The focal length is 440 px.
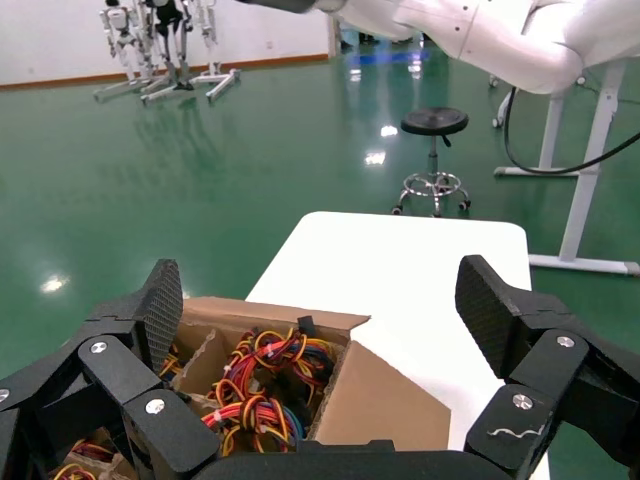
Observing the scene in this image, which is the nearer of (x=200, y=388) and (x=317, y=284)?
(x=200, y=388)

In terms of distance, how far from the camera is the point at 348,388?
0.42 m

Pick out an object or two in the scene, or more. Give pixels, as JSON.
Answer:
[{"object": "wires", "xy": [254, 386]}]

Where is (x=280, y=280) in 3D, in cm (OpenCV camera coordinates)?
(-8.8, 8.9, 95.3)

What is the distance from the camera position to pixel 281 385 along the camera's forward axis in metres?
0.48

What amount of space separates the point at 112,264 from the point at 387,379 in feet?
7.34

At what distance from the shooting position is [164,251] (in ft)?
7.91

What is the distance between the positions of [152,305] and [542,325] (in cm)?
10.8

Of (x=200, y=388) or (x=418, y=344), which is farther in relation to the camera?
(x=418, y=344)

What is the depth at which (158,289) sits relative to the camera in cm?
13.4

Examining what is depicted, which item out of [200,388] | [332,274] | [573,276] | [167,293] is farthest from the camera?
[573,276]

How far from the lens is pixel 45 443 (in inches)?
3.72

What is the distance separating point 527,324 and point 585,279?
2.10 m

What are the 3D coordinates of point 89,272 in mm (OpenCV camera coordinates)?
(-1259, 177, 2283)

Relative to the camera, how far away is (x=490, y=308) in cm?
13.5

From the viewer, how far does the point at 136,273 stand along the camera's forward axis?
2.27m

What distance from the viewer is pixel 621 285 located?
188.2cm

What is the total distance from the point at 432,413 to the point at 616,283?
1.82 meters
